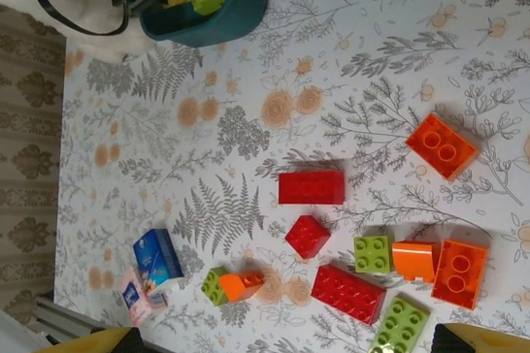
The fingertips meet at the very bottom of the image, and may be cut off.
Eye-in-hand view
On which side, left or right, of the fingers is the red rectangular plastic brick at pixel column 338, row 288?
right
On which side, left or right, of the fingers is the orange lego at pixel column 442, row 147?
right
On which side, left or right, of the fingers is the green brick at pixel column 405, row 319?
right
remaining TCP advance to the orange lego at pixel column 442, row 147?
216 millimeters
